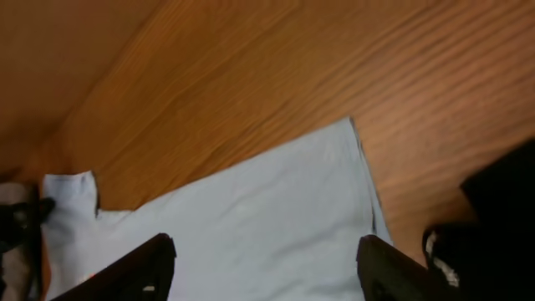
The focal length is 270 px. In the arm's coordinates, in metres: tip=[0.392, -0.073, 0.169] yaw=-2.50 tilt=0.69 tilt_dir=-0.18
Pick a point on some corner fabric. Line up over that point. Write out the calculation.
Corner fabric: at (266, 222)
Where the gripper would land: (361, 197)
Gap right in the picture ~ -0.102 m
Gap up in the picture ~ -0.034 m
Picture right, in the arm's axes = (cos(yaw), sin(yaw)) = (cos(-2.50), sin(-2.50)) = (-0.801, -0.598)
Picture up, in the arm's axes = (-sin(yaw), cos(yaw)) = (0.598, -0.801)
Move = gap right * picture right + gap up * picture up = -0.102 * (-0.801, -0.598) + (-0.034) * (0.598, -0.801) = (0.061, 0.088) m
Goal = tip + move = (0.392, -0.073) + (0.061, 0.088) = (0.453, 0.015) m
Distance to move = sqrt(0.061**2 + 0.088**2) = 0.107 m
Lined up to begin with (within 0.02 m)? 0.107 >= 0.02, so no
